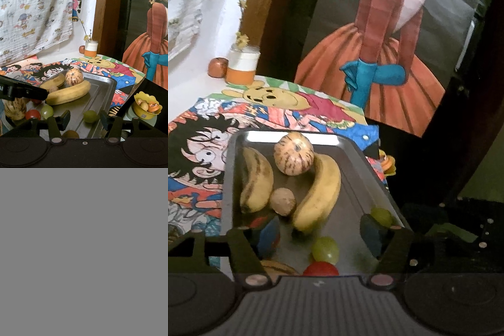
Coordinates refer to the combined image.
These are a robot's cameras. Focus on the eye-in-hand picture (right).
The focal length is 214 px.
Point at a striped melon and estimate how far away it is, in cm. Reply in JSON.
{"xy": [293, 154], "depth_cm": 25.1}
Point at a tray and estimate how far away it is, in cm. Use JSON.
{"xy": [352, 174], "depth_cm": 31.1}
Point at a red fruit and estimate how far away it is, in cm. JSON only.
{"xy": [321, 269], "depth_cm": 15.5}
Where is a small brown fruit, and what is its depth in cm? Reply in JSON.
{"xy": [283, 201], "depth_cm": 21.2}
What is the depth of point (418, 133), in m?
0.859
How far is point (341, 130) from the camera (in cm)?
39.1
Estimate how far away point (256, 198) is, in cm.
20.1
